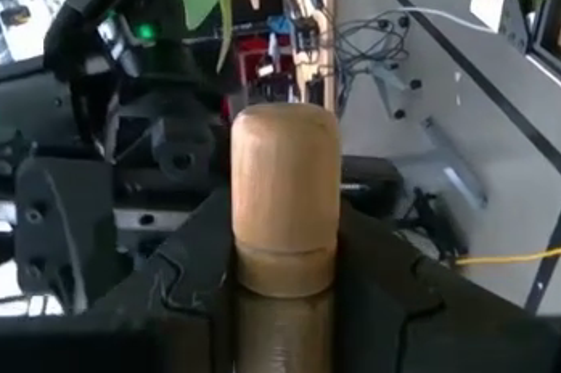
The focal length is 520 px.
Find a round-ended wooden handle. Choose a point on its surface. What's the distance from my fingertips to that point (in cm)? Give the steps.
Where the fingertips would meet: at (275, 217), depth ≈ 11.0 cm
Round-ended wooden handle: at (285, 143), depth ≈ 7.3 cm
Forward = object depth - fingertip depth = 7.3 - 11.0 = -3.7 cm
Right of the fingertips ≈ -0.2 cm
Down from the fingertips ≈ -1.7 cm
Total distance = √(forward² + right² + down²) = √((-3.7)² + (-0.2)² + (-1.7)²) = 4.1 cm
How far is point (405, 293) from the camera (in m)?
0.063
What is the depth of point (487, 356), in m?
0.043
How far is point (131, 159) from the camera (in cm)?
19.6
